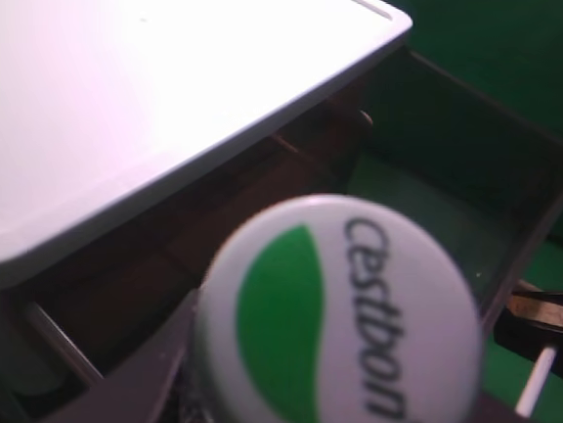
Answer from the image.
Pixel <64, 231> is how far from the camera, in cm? 18.9 cm
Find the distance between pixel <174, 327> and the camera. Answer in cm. 9.5 cm
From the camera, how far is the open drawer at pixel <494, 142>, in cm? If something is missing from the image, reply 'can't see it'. 35.5 cm
